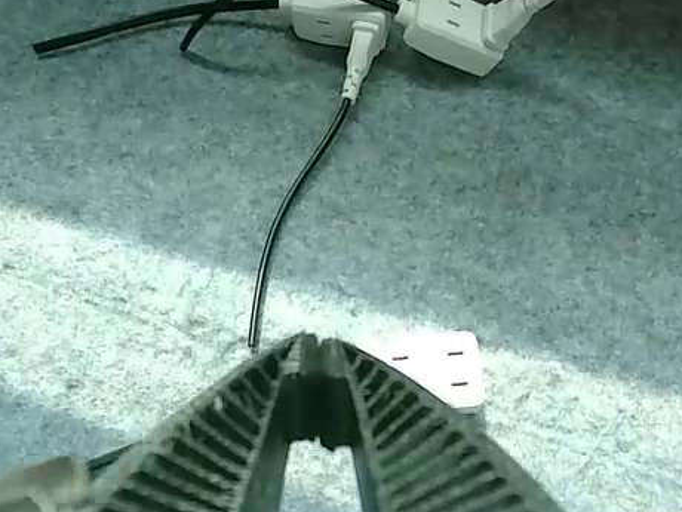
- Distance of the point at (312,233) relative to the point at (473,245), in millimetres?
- 74 millimetres
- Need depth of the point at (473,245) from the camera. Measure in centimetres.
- 30.2 centimetres
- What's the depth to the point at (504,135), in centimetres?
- 32.6 centimetres
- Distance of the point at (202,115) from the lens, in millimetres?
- 331 millimetres
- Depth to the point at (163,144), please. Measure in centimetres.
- 32.5 centimetres
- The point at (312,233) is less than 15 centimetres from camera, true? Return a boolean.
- false
